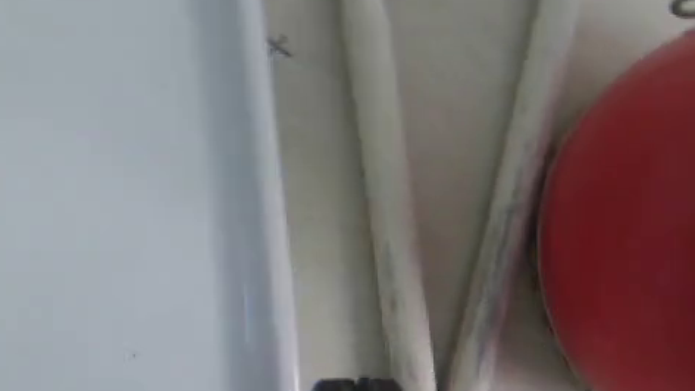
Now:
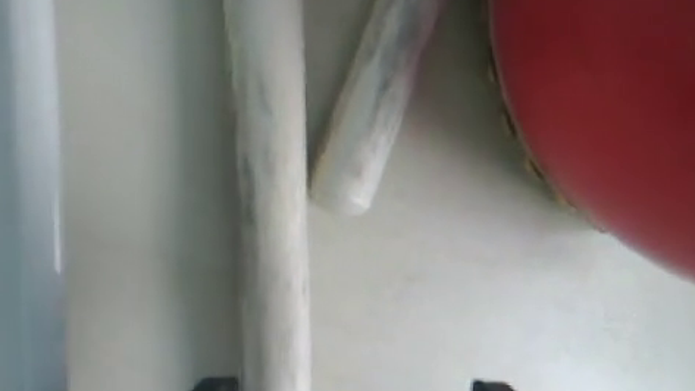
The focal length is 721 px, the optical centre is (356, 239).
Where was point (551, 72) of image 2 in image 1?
[586, 342]
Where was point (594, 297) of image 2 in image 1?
out of view
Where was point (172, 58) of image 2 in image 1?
[355, 351]
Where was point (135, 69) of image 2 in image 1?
[335, 361]
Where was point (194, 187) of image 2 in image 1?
out of view
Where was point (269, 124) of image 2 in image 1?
[414, 384]
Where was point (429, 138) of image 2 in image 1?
[513, 375]
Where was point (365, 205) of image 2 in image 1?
out of view
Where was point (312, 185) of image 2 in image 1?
out of view
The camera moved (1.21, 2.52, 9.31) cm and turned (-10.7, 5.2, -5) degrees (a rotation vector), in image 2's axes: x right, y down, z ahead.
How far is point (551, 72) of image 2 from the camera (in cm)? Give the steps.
In image 1: (586, 342)
Lens distortion: small
With the camera's turn undone = (586, 342) rotated by (10.7, -5.2, 5) degrees = (510, 222)
Disparity in y = 222 - 72 = 150 px
Pixels from centre = 222 - 239 = -17 px
Depth = (focal length · move down - pixels from centre · move ahead) / disparity = (721 · 2.52 - (-17) · 9.31) / 150 = (1816.92 - (-158.27)) / 150 = 1975.19 / 150 = 13.2 cm
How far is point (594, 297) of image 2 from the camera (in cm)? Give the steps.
In image 1: out of view, so can't triangulate
Depth ≈ 18.9 cm
